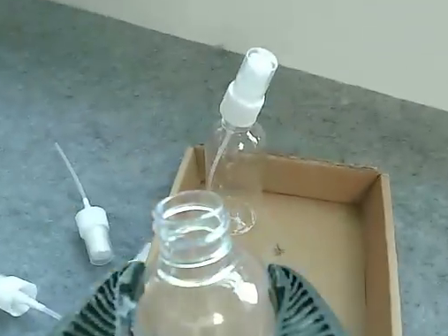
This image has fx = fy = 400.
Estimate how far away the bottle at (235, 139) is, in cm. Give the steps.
True size ~ 3.4 cm
Edges: (212, 136), (264, 143)
Apparent size = sqrt((264 - 212)**2 + (143 - 136)**2) = 52 px
Depth = focal length * true size / apparent size = 400 * 3.4 / 52 = 26.2 cm
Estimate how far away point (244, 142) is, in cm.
24.9
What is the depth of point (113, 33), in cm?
50.0
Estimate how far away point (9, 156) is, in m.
0.366
